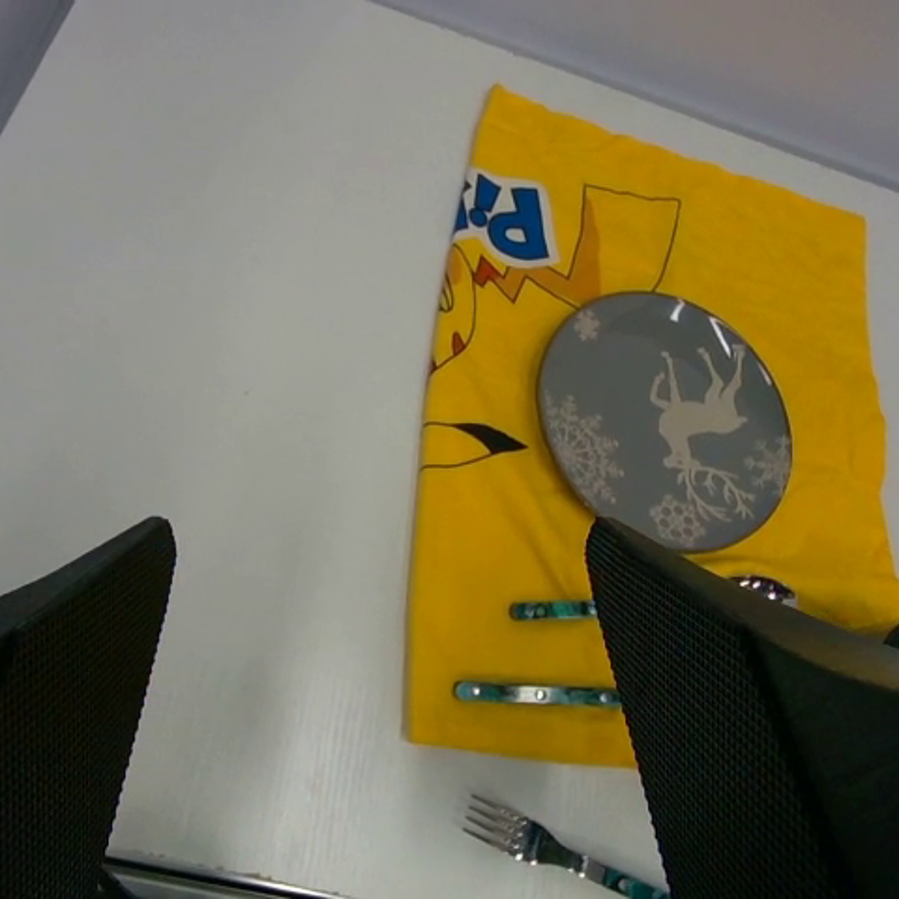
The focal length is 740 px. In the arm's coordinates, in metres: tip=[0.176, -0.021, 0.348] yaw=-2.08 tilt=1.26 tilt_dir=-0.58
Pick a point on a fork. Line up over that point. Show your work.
Fork: pixel (502, 828)
Going straight down, the gripper lands at: (275, 675)
Gap right in the picture ≈ 0.144 m
Gap up in the picture ≈ -0.089 m
Picture right, in the arm's axes = (cos(yaw), sin(yaw)) = (cos(-2.08), sin(-2.08)) = (-0.487, -0.873)
Picture up, in the arm's axes = (-sin(yaw), cos(yaw)) = (0.873, -0.487)
Move = gap right × picture right + gap up × picture up = 0.144 × (-0.487, -0.873) + (-0.089) × (0.873, -0.487) = (-0.148, -0.082) m
Target = tip + move = (0.176, -0.021) + (-0.148, -0.082) = (0.028, -0.103) m
Distance to move = √((-0.148)² + (-0.082)²) = 0.169 m
Lined up before moving (within 0.02 m)? 0.169 ≥ 0.02, so no
